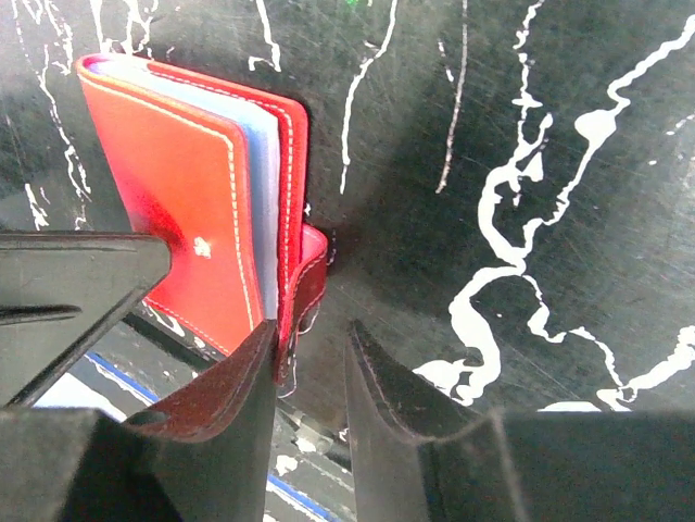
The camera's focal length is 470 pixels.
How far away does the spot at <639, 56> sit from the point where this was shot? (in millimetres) 94 millimetres
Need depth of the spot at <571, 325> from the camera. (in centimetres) 14 centimetres
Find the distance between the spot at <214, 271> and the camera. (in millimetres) 157 millimetres
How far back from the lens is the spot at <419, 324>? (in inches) 6 inches
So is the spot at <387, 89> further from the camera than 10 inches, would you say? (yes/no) No
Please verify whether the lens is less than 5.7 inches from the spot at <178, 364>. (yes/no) No
